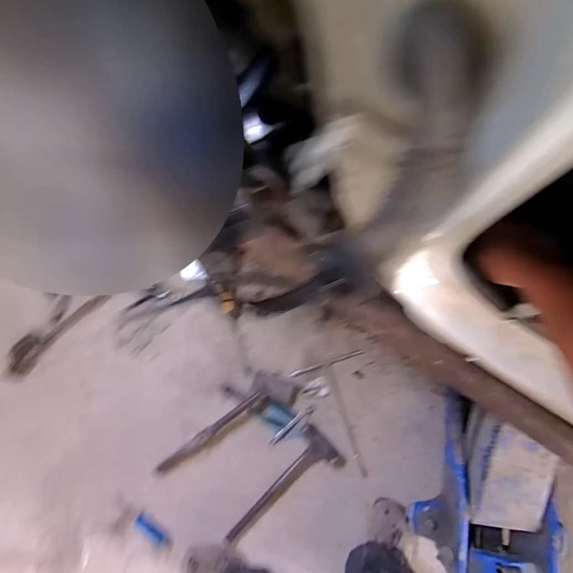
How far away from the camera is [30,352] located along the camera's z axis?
100.0cm

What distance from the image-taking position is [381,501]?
0.845 metres

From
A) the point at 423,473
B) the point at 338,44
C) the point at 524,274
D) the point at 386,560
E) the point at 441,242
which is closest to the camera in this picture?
the point at 338,44

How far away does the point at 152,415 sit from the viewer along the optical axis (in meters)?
0.946

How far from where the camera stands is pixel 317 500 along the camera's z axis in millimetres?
884

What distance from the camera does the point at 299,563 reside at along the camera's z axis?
86.5 cm

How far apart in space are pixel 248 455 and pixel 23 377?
2.287 feet

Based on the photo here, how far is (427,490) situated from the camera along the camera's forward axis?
33.25 inches

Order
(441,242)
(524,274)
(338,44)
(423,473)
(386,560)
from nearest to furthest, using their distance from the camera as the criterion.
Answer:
1. (338,44)
2. (524,274)
3. (441,242)
4. (386,560)
5. (423,473)

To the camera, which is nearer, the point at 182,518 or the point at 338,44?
the point at 338,44

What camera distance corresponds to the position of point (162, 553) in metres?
0.895

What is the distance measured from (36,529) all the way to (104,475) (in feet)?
0.786

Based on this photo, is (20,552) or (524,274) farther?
(20,552)

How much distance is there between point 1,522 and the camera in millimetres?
950

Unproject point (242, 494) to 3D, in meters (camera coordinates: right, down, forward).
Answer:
(-0.113, 0.533, 0.890)

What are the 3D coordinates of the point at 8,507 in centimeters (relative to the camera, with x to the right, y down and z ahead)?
(-76.9, 61.1, 95.9)

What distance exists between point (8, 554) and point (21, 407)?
15.08 inches

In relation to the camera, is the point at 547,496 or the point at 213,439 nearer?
the point at 547,496

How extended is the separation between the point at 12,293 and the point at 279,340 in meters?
0.782

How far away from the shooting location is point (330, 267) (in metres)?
0.181

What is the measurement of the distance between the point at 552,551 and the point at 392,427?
36.5 cm

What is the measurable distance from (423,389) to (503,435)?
0.237 meters

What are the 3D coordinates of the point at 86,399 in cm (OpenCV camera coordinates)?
(-56.8, 31.9, 98.3)
